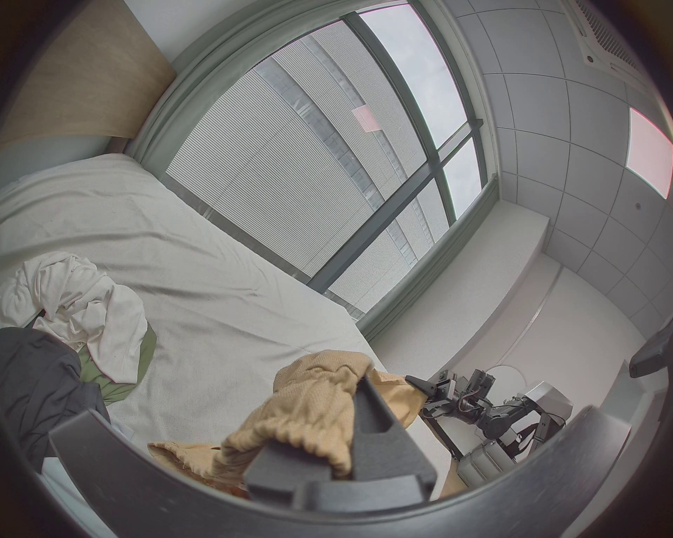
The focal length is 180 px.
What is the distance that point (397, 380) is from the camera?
0.959 feet

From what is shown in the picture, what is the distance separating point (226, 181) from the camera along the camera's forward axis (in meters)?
0.91

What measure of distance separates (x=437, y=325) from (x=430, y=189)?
56.25 inches

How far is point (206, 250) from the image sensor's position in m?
0.64

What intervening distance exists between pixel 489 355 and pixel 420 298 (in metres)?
1.25

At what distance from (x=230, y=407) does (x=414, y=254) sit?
6.503ft

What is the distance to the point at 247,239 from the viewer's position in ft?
3.72

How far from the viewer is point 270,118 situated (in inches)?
33.15

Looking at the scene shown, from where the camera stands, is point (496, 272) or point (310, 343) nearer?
point (310, 343)

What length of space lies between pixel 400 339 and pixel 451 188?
179.5cm

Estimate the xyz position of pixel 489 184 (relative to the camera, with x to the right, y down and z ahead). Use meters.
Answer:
(1.995, -1.105, 1.777)

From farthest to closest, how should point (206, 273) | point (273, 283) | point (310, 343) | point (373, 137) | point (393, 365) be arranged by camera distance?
point (393, 365)
point (373, 137)
point (273, 283)
point (310, 343)
point (206, 273)

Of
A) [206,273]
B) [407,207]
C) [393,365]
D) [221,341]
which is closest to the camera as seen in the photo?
[221,341]

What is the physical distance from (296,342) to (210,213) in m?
0.91

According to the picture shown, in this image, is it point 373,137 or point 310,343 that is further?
point 373,137

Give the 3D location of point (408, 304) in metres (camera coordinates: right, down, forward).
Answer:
(0.854, 0.420, 2.026)

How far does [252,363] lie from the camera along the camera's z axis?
1.382 ft

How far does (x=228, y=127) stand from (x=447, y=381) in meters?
1.41

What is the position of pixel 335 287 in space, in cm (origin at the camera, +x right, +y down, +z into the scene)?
(-0.7, 15.8, 160.6)

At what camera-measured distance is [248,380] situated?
1.216 ft

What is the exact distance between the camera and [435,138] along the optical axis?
138.4cm

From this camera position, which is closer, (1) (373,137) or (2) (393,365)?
(1) (373,137)

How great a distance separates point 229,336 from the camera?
430mm
